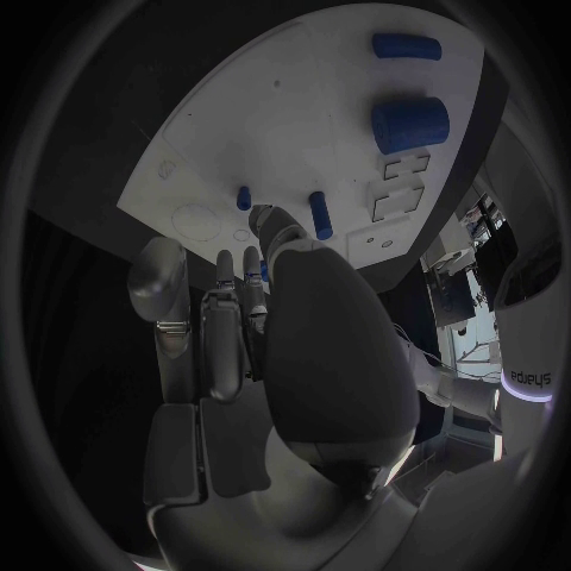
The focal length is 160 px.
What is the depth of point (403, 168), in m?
0.118
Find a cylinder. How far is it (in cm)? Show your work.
Pixel: (324, 231)
Endpoints: (316, 192), (325, 238)
Apparent size = √((325 - 316)² + (238 - 192)²) = 47 px
Real size ≈ 3.9 cm
Distance from the camera = focal length · real size / apparent size = 160 · 3.9 / 47 = 13.3 cm
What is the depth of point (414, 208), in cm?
15.7
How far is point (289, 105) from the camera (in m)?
0.076
